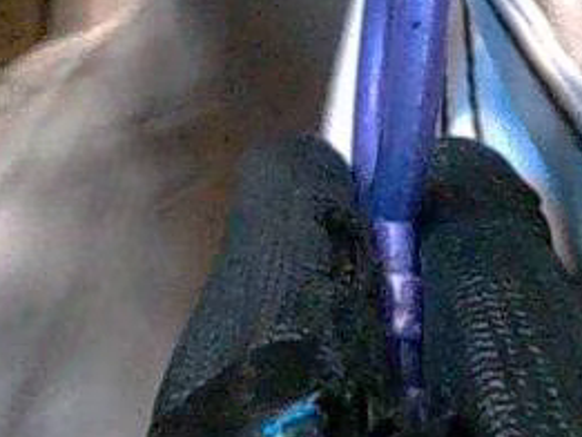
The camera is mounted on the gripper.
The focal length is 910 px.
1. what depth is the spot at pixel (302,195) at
It's about 7.9 cm away.
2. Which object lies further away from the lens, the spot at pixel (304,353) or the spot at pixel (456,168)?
The spot at pixel (456,168) is further away.
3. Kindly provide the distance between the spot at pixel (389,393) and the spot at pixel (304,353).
~0.7 cm
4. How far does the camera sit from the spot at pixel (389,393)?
The spot at pixel (389,393) sits about 6.6 cm away.
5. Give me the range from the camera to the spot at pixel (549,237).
Maybe 8.0 cm.
